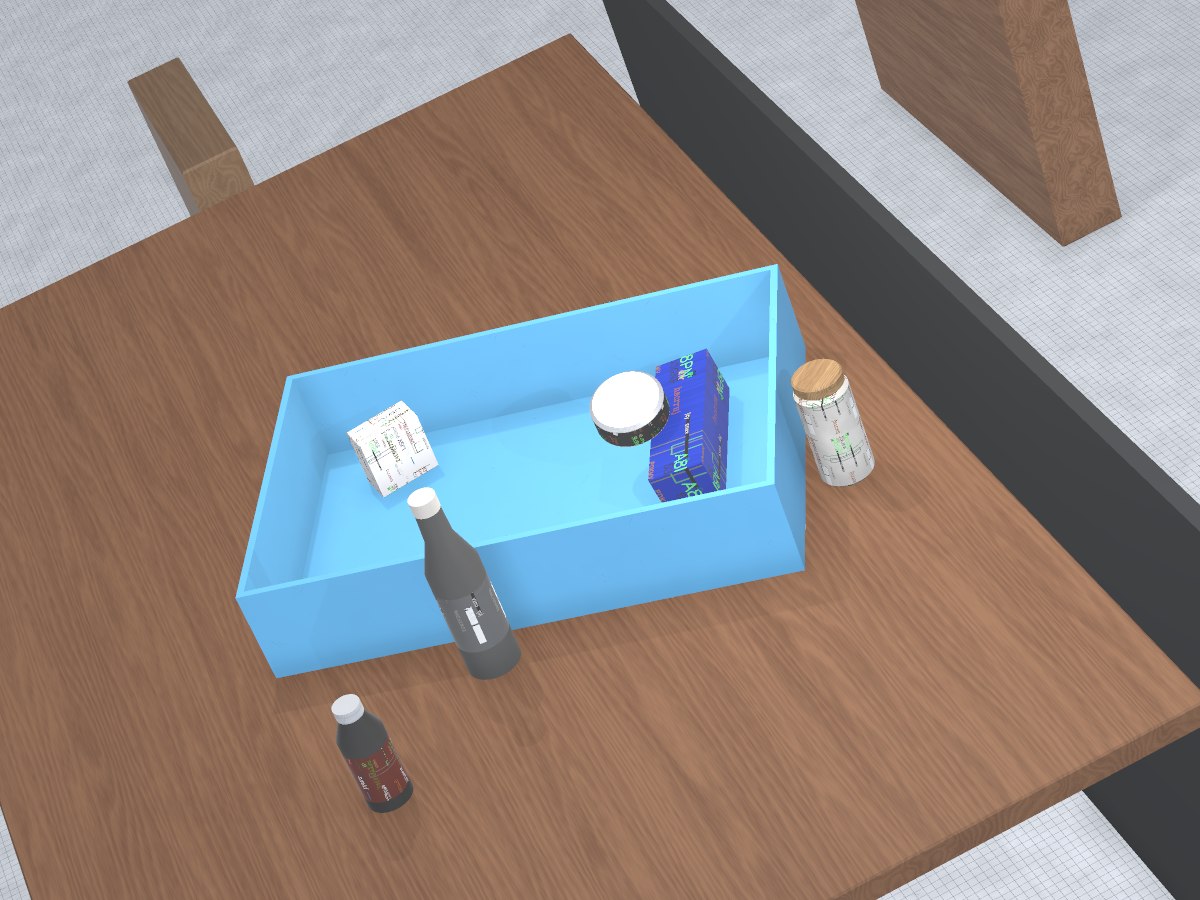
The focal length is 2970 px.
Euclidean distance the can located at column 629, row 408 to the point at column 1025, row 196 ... 1.6 m.
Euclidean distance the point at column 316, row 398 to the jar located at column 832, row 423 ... 0.7 m.
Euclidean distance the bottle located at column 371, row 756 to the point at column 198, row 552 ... 0.6 m.
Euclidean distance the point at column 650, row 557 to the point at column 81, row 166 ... 3.1 m.
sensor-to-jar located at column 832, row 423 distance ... 3.2 m.
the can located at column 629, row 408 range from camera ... 3.3 m.
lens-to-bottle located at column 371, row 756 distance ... 3.0 m.
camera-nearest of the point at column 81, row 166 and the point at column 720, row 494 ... The point at column 720, row 494.
